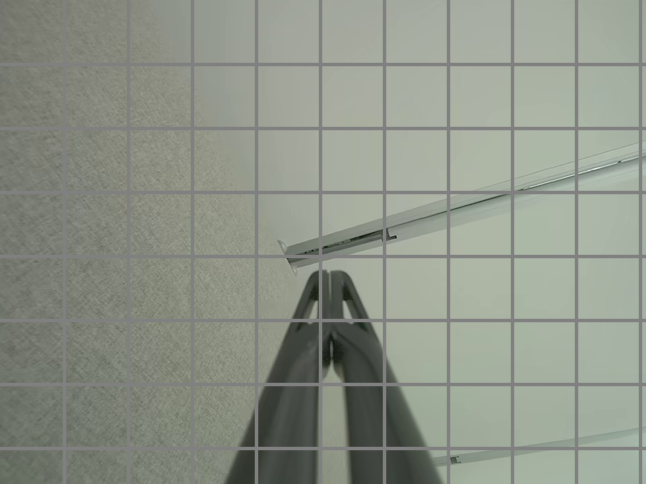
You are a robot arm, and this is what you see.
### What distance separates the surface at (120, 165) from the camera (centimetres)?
21.3 cm from the camera.

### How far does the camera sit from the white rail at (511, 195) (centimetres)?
The camera is 73.2 cm from the white rail at (511, 195).

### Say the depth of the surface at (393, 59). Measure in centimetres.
It's roughly 63.4 cm from the lens.

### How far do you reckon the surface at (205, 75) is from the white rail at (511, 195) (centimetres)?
Best guess: 70.8 cm.

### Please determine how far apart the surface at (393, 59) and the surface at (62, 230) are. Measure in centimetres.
Roughly 64.1 cm in a straight line.

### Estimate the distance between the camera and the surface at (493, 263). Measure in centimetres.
81.1 cm.

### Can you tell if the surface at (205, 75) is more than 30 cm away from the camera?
Yes.

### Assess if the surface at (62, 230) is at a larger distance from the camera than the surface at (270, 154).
No.

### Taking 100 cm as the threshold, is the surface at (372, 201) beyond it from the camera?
No.

